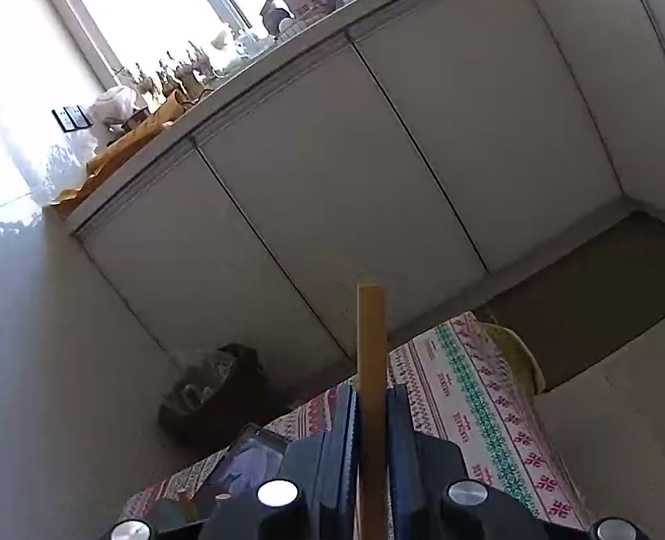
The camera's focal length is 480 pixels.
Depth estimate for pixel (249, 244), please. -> 107.0 centimeters
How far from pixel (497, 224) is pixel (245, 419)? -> 70.3 centimeters
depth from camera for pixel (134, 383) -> 101.3 centimeters
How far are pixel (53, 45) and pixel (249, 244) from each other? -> 113.8 centimeters
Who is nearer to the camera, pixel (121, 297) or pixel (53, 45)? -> pixel (121, 297)
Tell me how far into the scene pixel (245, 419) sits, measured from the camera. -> 95.6 centimeters
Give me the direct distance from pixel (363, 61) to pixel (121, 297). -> 80.5 centimeters
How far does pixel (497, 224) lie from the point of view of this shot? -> 104.0 centimeters
